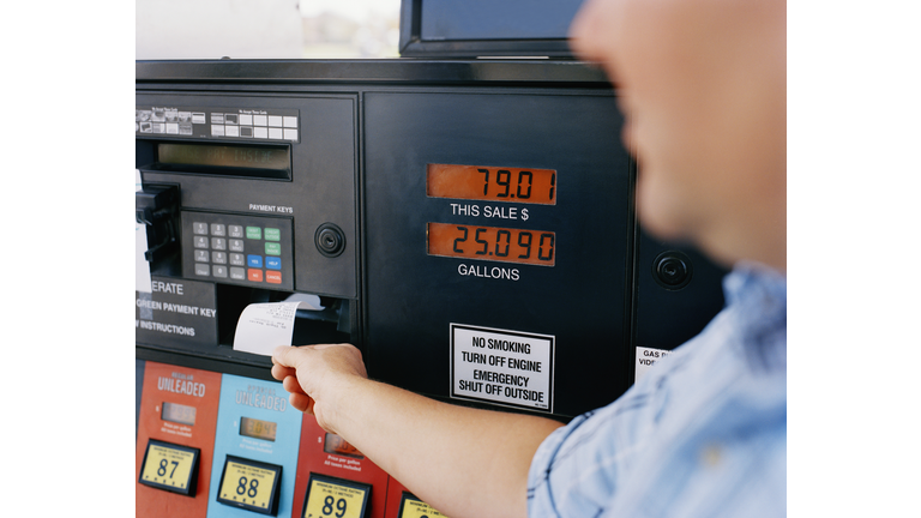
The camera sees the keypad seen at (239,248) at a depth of 76.9 cm.
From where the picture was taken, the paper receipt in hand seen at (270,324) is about 76.7 cm away.
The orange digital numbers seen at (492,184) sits 68.6 cm from the camera.
